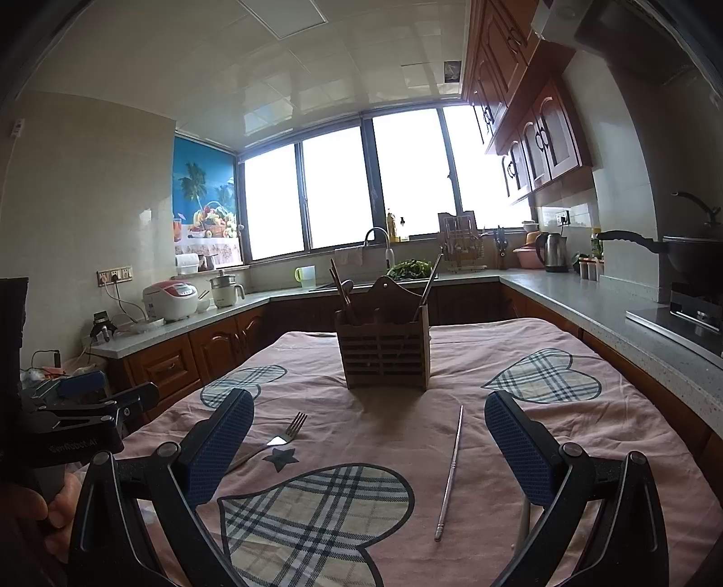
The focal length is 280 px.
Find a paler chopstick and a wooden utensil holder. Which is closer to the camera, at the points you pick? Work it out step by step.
Paler chopstick: pixel (453, 465), depth ≈ 24.9 cm
Wooden utensil holder: pixel (390, 355), depth ≈ 44.5 cm
Compare the depths: 24.9 < 44.5
Closer to the camera: paler chopstick
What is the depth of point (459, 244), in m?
1.755
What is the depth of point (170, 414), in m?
0.386
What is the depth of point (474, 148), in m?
1.921
